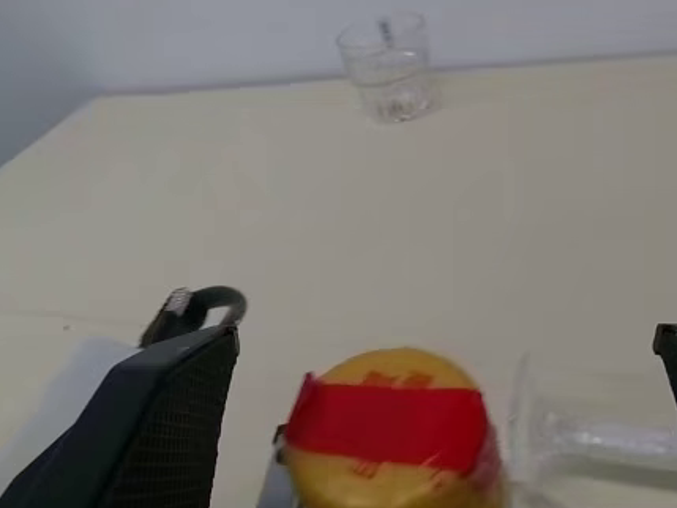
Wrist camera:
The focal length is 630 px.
point (456, 418) camera range = 3 inches.
nearer to lens (point (532, 439) / the yellow-and-red cap @ (392, 453)) = The yellow-and-red cap @ (392, 453).
sensor-to-point (357, 440) distance = 3 inches.
deeper object, point (417, 90) vs point (136, 362) = Point (417, 90).
point (403, 481) distance to camera = 3 inches.
3D distance between point (403, 481) and point (532, 439) = 9 inches.
